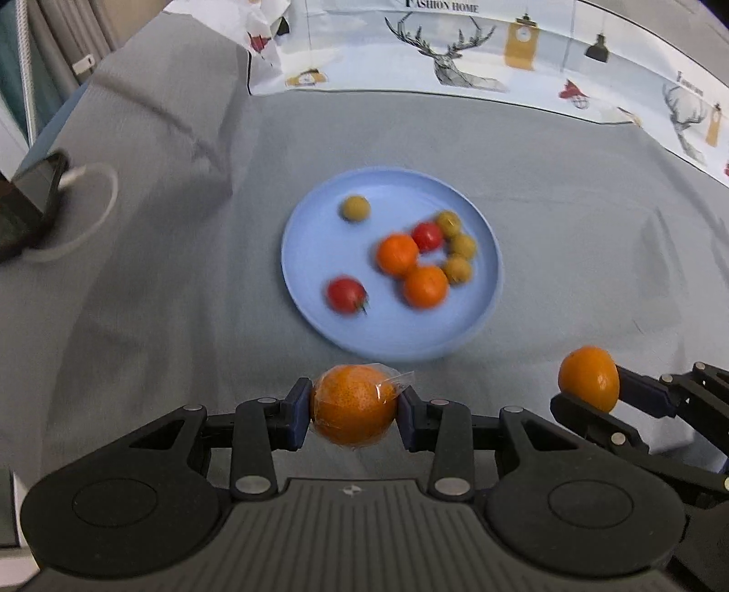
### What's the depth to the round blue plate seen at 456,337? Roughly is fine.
Depth: 26 cm.

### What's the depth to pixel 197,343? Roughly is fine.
Depth: 25 cm.

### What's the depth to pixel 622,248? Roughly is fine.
Depth: 32 cm.

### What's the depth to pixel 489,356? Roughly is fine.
Depth: 27 cm.

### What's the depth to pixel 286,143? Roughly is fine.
Depth: 37 cm.

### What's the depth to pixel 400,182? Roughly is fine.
Depth: 32 cm.

